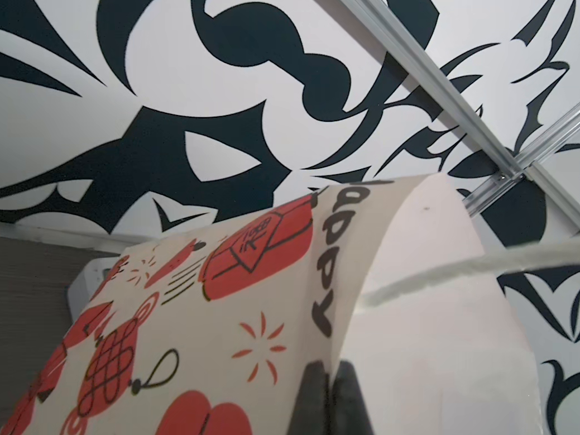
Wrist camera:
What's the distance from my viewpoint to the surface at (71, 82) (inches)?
14.3 in.
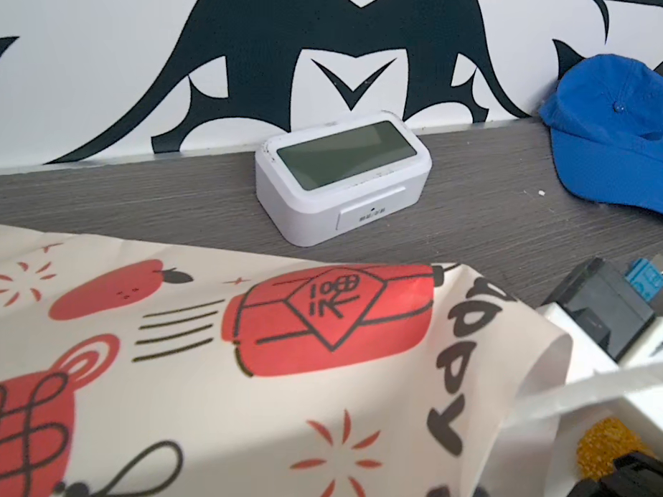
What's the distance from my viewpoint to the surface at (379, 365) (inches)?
5.5 in.
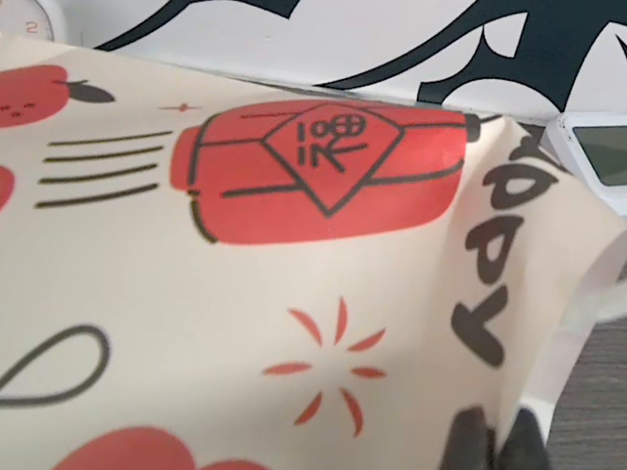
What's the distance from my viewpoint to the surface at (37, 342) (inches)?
5.8 in.
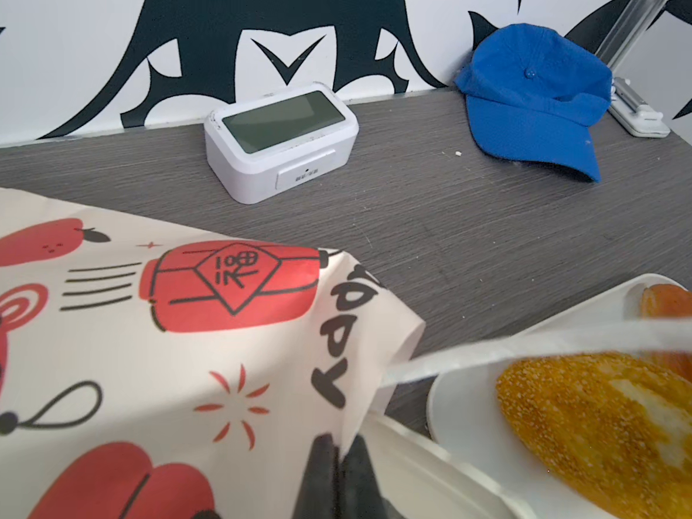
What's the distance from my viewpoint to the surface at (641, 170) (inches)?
20.3 in.
